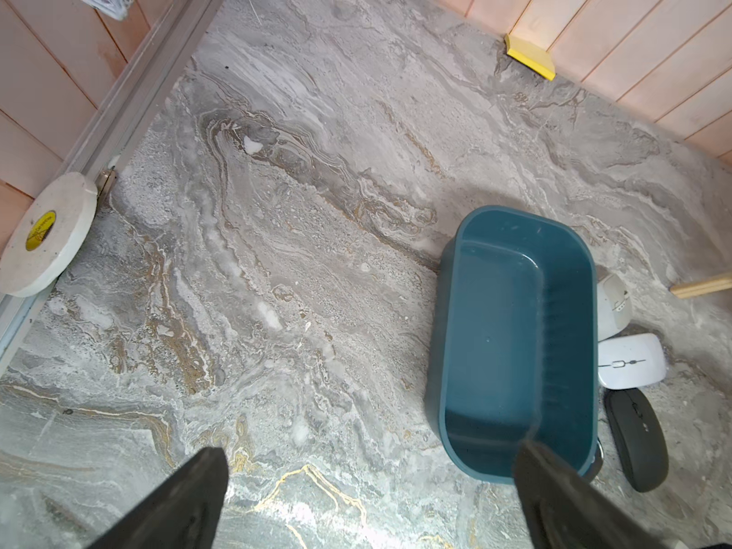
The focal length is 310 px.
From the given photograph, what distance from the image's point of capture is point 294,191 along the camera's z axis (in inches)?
13.54

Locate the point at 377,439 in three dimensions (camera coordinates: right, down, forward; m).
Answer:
(0.012, 0.157, 0.309)

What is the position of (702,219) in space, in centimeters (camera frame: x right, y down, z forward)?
(50.9, -7.8, 45.7)

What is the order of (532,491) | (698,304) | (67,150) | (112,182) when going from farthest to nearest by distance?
(698,304) → (67,150) → (112,182) → (532,491)

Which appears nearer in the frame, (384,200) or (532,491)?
(532,491)

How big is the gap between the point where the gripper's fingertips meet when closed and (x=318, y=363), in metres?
0.226

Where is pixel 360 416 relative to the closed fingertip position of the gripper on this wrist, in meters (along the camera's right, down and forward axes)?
(-0.007, 0.082, 0.216)

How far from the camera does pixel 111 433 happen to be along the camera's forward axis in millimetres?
271

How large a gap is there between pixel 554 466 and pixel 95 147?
0.463m

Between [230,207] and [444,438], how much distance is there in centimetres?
29.6

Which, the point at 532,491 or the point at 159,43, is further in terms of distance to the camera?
the point at 159,43

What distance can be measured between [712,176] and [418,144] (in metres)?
0.489

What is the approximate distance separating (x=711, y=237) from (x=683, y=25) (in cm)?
27.7

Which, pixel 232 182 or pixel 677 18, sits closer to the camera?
pixel 232 182

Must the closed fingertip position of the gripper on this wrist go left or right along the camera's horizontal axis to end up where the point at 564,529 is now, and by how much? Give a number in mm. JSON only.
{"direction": "right", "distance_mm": 45}

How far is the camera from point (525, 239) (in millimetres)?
355

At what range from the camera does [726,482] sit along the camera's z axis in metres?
0.380

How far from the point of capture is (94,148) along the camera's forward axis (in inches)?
13.36

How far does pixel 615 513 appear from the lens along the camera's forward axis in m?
0.062

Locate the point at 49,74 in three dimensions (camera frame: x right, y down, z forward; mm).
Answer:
(-304, -181, 304)

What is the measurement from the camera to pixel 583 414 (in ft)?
0.985

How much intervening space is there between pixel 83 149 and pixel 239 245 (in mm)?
205

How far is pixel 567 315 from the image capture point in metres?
0.336

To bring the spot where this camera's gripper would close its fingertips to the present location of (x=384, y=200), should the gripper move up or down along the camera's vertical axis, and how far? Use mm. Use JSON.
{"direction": "up", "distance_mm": 133}

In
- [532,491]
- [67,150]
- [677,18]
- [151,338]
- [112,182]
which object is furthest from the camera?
[677,18]

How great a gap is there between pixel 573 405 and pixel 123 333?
44.8cm

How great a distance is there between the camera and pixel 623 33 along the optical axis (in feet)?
1.330
